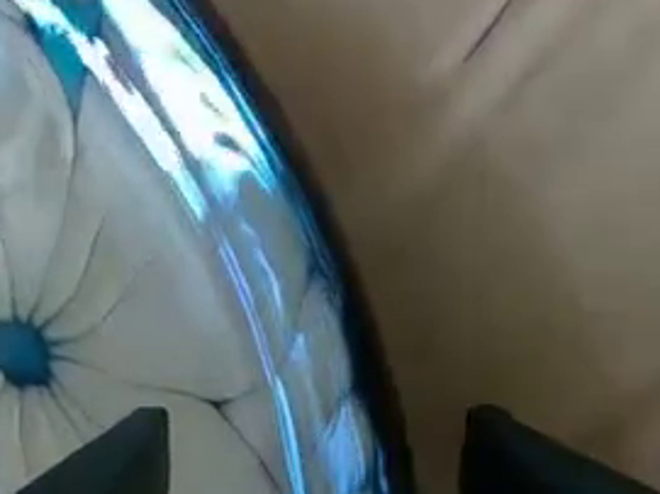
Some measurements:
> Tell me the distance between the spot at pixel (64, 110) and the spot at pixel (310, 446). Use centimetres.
Close to 6.3 cm.
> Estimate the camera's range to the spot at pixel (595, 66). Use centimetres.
9.4 cm.
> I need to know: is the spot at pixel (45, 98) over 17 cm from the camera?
no
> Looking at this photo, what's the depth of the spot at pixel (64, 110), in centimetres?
11.9 cm from the camera.
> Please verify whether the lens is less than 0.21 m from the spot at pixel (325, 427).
yes
